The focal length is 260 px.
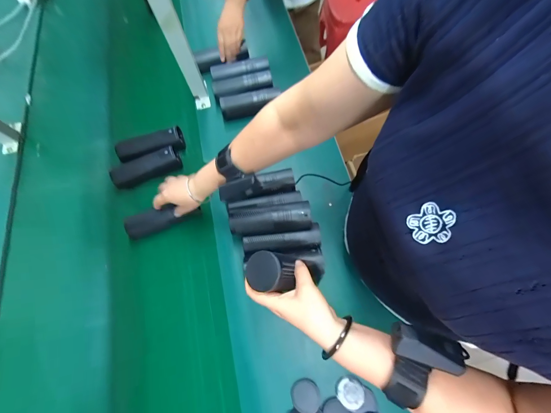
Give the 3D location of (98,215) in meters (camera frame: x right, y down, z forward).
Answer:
(-0.438, 0.023, 0.631)

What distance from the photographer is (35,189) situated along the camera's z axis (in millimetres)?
662

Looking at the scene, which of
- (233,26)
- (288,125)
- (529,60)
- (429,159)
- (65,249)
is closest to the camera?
(529,60)

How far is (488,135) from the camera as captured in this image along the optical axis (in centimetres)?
17.5

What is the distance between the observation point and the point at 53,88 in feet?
2.76

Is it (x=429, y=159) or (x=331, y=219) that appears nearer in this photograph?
(x=429, y=159)

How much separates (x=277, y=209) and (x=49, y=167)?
0.66 m

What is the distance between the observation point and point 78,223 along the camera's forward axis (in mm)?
624

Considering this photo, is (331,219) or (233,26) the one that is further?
(233,26)

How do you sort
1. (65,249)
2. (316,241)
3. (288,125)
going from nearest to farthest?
(288,125), (316,241), (65,249)

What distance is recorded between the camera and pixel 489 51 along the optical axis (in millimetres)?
175

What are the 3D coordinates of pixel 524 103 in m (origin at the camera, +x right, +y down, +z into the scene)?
(0.152, -0.063, 0.155)

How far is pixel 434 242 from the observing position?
215mm

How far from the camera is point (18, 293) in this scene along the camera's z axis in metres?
0.56

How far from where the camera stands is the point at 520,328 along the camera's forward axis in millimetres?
165

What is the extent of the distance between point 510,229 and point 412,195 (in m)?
0.07

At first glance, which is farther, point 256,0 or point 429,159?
point 256,0

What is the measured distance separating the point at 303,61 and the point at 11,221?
1.20 m

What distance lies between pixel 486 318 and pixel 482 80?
0.17 meters

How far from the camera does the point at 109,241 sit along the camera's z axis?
625mm

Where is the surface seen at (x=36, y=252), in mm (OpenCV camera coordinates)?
(-551, 106, 589)

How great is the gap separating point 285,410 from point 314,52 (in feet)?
4.41

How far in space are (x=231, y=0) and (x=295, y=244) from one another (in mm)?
649
